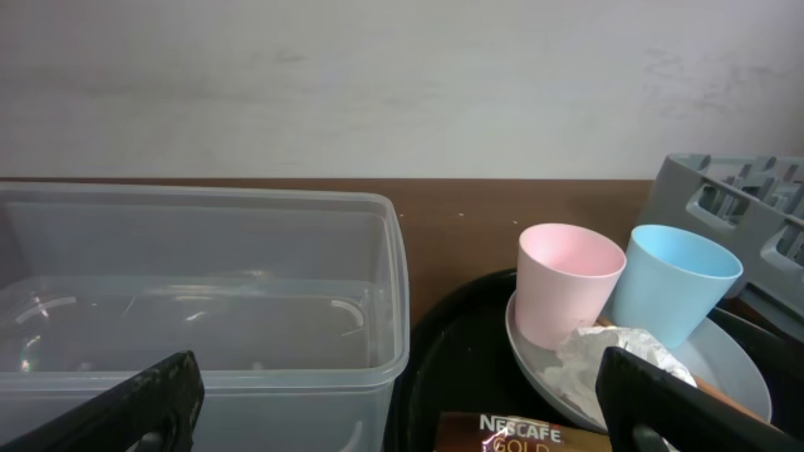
(1) Does dragging the pink cup leftward take it away from the middle of the image?
Solution: no
(2) With a gradient filter shading the upper part of the frame, which of the pink cup or the brown wrapper receives heavier shading?
Solution: the pink cup
(3) Splitting the image down the middle and listing items per half, on which half's list, right or left, does the pink cup appear?
Solution: right
(4) Hit the pale plate at (x=710, y=353) from its left side, as seen in the image: would it move toward the picture's middle?
Solution: no
